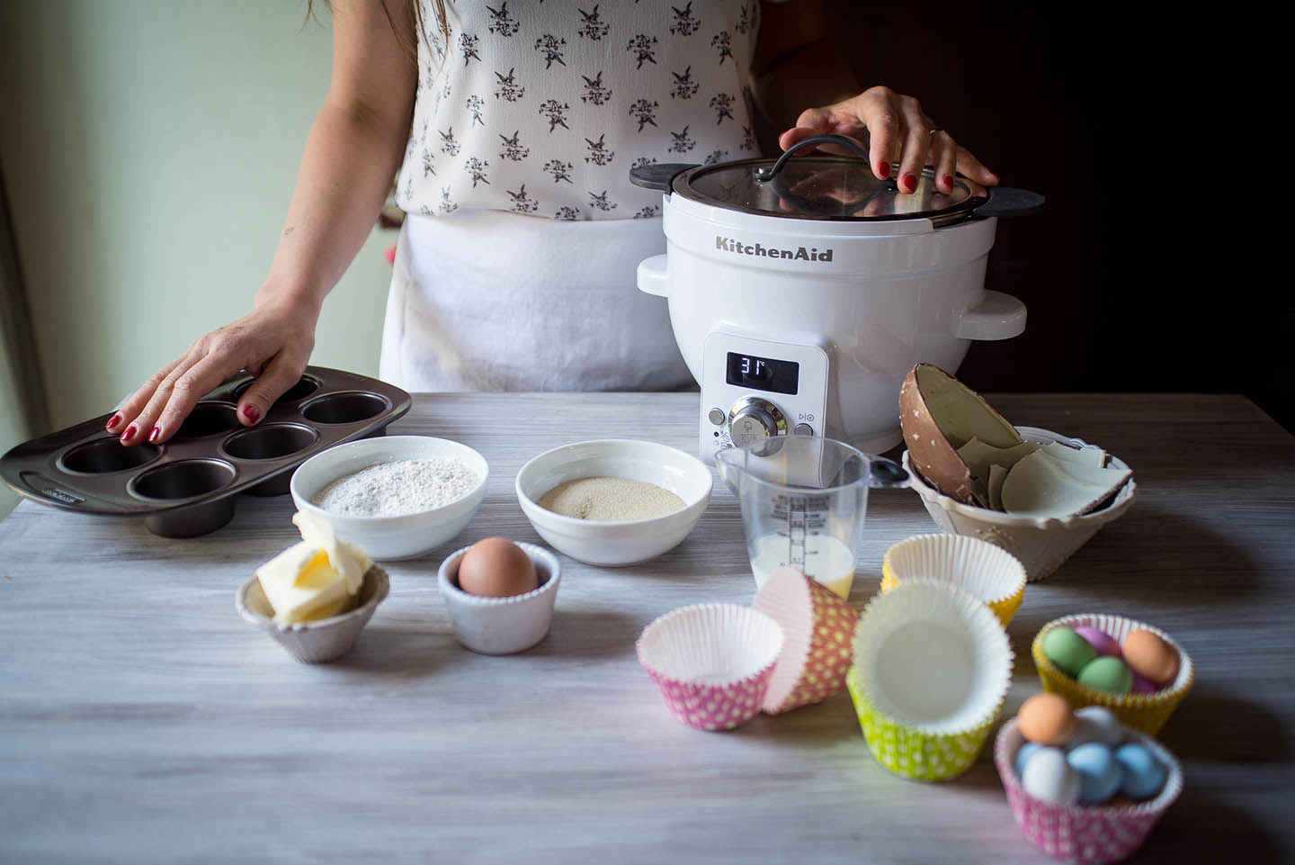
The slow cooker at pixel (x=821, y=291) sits 92.2 centimetres from the camera.
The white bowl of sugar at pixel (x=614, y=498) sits 93.2 centimetres from the camera.
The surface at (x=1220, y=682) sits 78.7 centimetres from the camera.
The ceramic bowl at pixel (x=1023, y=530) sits 84.5 centimetres from the camera.
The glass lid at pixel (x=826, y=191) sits 98.7 centimetres from the camera.
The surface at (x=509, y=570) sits 80.1 centimetres from the camera.
